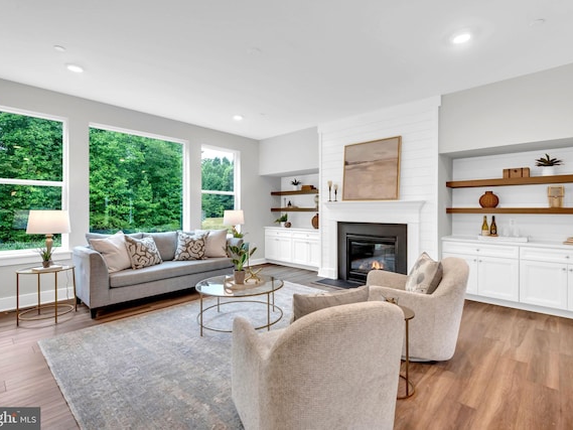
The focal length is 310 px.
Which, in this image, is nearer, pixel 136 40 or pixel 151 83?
pixel 136 40

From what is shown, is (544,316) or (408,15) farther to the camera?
(544,316)

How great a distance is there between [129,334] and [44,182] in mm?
2515

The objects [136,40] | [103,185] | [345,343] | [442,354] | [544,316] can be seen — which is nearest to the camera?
[345,343]

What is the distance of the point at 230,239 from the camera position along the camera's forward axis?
4998 mm

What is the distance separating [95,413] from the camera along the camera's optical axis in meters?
1.85

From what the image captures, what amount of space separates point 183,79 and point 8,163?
2.42 m

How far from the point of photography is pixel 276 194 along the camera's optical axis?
22.9ft

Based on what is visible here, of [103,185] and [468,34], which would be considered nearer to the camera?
[468,34]

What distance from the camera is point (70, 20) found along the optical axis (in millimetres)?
2542

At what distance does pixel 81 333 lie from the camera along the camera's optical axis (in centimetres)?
303

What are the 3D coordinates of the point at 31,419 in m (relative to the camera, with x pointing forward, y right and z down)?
(1.83, -1.50, 1.20)

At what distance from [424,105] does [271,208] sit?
3862 mm

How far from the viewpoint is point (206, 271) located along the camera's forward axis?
4.52 metres

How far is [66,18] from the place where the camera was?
252 centimetres

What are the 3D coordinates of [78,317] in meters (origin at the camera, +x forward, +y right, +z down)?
(3.49, -2.34, 1.16)

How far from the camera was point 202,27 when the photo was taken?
8.64 ft

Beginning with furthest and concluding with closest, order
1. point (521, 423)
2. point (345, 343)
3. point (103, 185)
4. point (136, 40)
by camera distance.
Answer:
1. point (103, 185)
2. point (136, 40)
3. point (521, 423)
4. point (345, 343)

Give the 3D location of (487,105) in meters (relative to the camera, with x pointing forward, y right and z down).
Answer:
(3.71, 2.49, -1.35)

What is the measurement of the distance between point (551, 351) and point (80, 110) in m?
6.03

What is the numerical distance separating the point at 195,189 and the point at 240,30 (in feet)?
11.3

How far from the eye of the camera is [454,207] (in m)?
4.46

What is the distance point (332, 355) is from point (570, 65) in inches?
161
